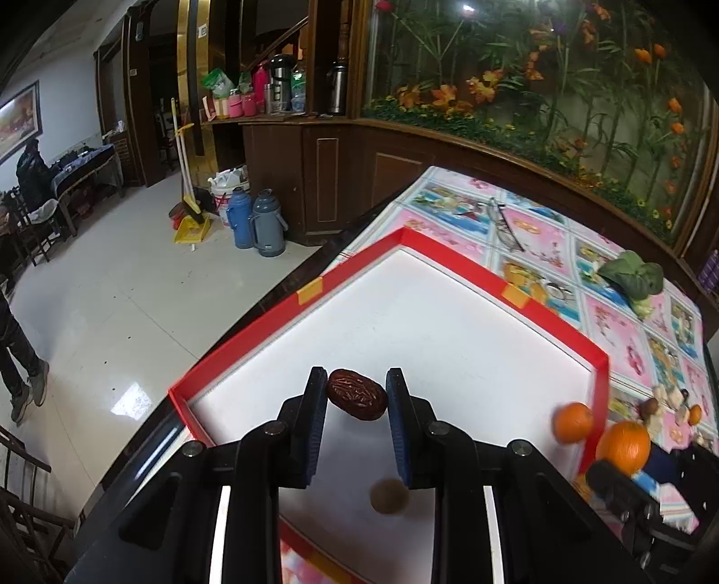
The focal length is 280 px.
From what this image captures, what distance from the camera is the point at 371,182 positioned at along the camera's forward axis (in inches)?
49.71

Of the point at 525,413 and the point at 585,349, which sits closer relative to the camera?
the point at 525,413

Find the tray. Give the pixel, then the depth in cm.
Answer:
(242, 335), 16.6 cm

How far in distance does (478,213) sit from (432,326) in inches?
10.61

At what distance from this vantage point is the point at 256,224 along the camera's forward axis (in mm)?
1339

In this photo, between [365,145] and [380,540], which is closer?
[380,540]

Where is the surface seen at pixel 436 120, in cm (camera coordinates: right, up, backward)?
(34.2, 78.4, -96.2)

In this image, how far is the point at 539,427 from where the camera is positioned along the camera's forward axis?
15.9 centimetres

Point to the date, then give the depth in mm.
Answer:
[357,400], 116 mm

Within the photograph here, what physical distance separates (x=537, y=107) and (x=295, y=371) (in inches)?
50.62

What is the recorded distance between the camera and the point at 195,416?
0.146 m

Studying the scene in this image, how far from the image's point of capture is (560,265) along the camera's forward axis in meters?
0.322

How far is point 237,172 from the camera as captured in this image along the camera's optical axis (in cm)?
141.8

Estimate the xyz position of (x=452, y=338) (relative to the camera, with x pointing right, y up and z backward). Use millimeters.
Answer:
(77, -28, -212)

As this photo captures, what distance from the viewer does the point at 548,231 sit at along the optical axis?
36.9 centimetres

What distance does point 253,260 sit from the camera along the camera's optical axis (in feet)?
4.772

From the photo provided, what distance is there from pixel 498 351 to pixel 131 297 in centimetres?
173.7

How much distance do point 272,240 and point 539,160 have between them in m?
1.361

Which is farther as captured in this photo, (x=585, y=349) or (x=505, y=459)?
(x=585, y=349)
